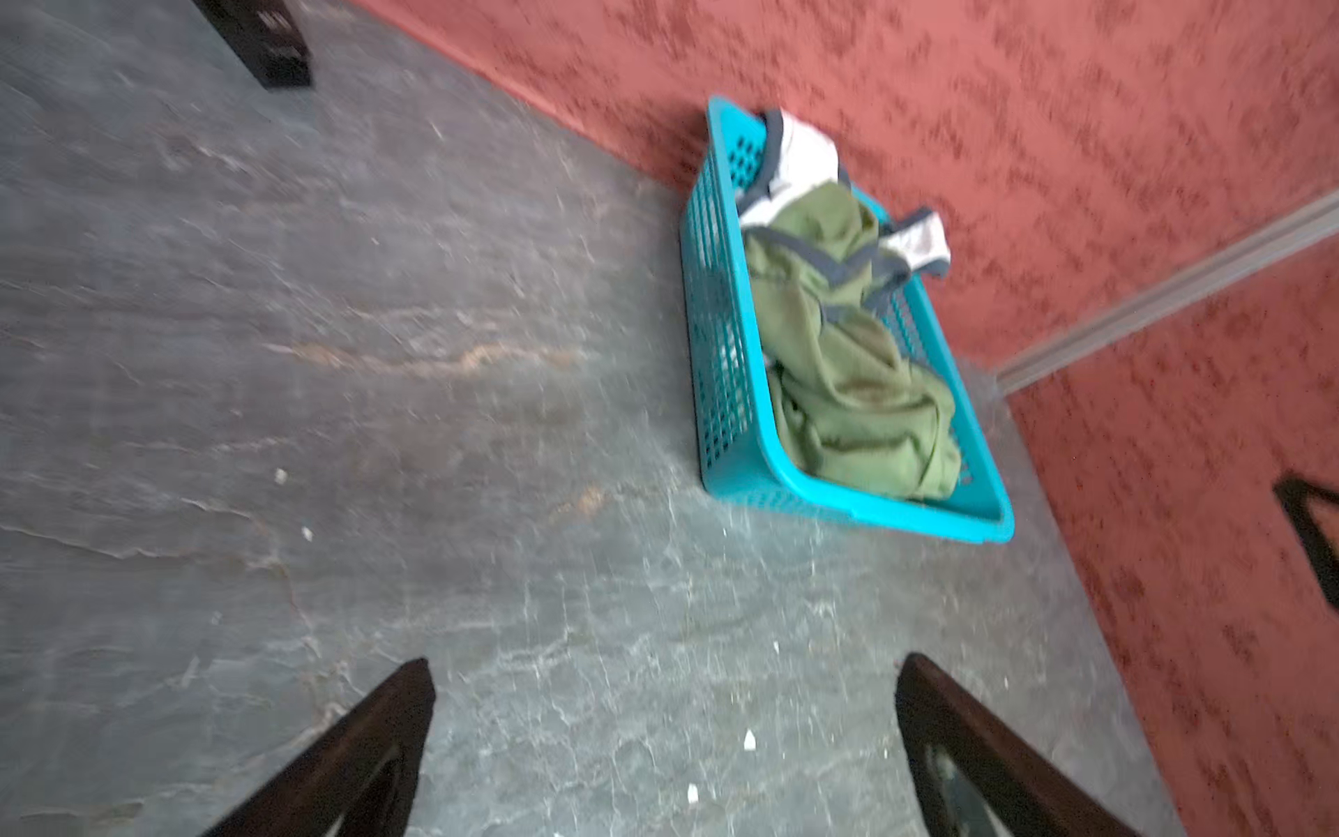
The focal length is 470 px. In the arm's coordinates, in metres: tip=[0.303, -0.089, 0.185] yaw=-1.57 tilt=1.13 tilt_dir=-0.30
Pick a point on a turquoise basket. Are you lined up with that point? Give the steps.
Turquoise basket: at (750, 475)
Spot straight below the gripper: (462, 721)
Gap right in the image ≈ 0.134 m
Gap up in the image ≈ 0.123 m
Image right, in the arm's axes = (cos(yaw), sin(yaw)) = (cos(-1.57), sin(-1.57)) = (0.001, -1.000)
Image up, in the arm's axes = (-sin(yaw), cos(yaw)) = (1.000, 0.001)
Move = gap right · image right + gap up · image up = 0.134 · (0.001, -1.000) + 0.123 · (1.000, 0.001) = (0.123, -0.134) m
Goal = tip + move = (0.303, -0.089) + (0.123, -0.134) = (0.426, -0.223) m
Distance to move = √(0.123² + (-0.134)²) = 0.182 m
Lined up (within 0.02 m)? 0.182 ≥ 0.02, so no
